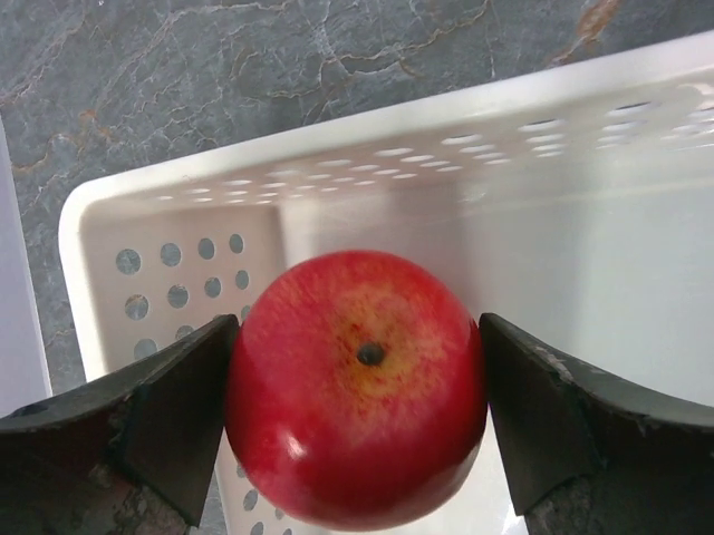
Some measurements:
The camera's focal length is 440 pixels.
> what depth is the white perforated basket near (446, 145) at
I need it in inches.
3.6 in.
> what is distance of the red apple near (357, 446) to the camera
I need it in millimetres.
96 mm.
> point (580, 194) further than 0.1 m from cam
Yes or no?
Yes.
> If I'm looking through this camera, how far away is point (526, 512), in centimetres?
10.8 cm.
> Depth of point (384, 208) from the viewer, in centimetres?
16.8 cm.
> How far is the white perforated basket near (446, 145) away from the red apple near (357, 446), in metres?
0.068 m.
